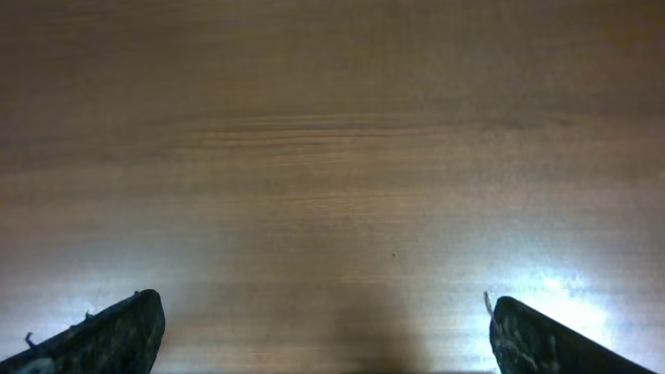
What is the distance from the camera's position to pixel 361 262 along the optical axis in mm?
428

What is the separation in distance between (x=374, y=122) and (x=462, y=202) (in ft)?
0.47

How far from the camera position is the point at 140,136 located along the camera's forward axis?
17.64 inches

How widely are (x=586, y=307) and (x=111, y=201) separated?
2.025 feet

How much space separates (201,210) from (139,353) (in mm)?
386

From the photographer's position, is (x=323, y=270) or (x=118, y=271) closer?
(x=323, y=270)

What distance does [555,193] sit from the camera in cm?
39.9

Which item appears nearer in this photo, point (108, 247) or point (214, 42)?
point (214, 42)

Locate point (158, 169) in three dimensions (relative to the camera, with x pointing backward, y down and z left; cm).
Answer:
(-44.8, -2.3, 23.1)

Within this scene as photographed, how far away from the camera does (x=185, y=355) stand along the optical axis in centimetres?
46.2

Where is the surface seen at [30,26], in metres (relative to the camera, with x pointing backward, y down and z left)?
(-0.456, -0.218, 0.409)

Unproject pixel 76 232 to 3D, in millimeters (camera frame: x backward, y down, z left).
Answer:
(-467, 63, 356)

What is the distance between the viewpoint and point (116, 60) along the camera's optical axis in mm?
446

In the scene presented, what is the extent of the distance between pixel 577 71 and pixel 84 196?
25.32 inches

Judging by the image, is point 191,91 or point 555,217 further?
point 191,91

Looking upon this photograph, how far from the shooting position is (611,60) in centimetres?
38.5

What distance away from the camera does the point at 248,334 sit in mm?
450

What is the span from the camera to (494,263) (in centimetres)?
41.1

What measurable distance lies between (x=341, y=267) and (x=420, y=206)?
0.12 metres

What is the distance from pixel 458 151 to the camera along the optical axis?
1.338 feet

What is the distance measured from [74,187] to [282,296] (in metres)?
0.32
